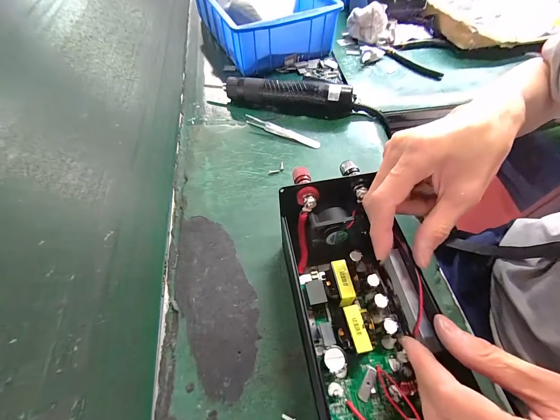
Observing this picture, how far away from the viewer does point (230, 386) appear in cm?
21.7

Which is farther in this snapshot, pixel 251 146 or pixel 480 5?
pixel 480 5

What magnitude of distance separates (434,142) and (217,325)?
23.3 centimetres

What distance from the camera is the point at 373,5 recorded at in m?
0.462

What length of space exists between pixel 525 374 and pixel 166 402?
0.810 feet

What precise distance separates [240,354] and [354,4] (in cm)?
71.7

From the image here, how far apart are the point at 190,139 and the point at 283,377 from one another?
0.322 meters

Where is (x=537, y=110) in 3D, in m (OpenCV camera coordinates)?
(0.292, -0.112, 0.295)

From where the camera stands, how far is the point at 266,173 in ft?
1.130

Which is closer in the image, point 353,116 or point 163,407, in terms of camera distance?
point 163,407

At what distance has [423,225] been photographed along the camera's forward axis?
205 mm

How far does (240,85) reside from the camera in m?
0.409

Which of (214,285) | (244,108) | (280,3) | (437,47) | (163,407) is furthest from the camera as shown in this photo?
(280,3)

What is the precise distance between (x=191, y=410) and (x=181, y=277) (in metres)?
0.114

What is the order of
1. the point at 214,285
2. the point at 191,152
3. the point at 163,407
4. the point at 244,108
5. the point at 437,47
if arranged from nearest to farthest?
the point at 163,407
the point at 214,285
the point at 191,152
the point at 244,108
the point at 437,47

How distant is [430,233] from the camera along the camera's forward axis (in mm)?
196

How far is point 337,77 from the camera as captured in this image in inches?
17.91

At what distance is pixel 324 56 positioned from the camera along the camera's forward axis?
49.6 centimetres

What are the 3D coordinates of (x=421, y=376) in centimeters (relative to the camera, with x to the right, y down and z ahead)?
(8.9, 10.5, 16.4)

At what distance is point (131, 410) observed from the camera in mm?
868

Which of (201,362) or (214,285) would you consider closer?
(201,362)

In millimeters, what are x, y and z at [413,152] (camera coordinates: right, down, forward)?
(92, -40, 179)

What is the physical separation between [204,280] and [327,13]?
1.477 feet
